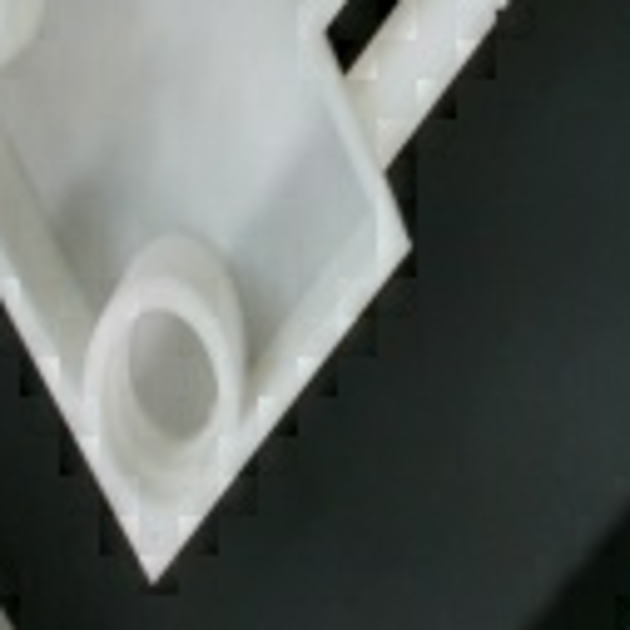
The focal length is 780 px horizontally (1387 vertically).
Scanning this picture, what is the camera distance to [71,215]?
0.19m

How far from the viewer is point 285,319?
19.0 centimetres

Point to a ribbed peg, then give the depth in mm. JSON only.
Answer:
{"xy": [448, 2], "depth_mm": 165}

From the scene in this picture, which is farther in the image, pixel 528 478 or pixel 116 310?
pixel 528 478

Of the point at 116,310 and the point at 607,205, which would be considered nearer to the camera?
the point at 116,310

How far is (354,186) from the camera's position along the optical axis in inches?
7.30

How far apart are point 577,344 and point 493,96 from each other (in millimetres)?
42

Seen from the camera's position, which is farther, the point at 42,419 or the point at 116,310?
the point at 42,419

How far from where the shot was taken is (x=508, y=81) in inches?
7.28

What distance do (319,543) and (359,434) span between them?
2.0cm

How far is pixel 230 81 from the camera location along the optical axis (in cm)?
18.2

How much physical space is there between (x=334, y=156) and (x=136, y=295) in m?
0.05

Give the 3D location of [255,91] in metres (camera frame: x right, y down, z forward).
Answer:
(-0.014, -0.029, 0.182)

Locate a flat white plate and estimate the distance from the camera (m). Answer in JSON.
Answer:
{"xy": [156, 101], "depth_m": 0.183}

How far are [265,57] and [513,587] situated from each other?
0.10 m

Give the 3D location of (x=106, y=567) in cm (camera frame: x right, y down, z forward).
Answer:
(-5.3, 3.7, 20.3)

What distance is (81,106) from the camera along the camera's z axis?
183 millimetres

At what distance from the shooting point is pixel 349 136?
158 millimetres

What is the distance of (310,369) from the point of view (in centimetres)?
16.5
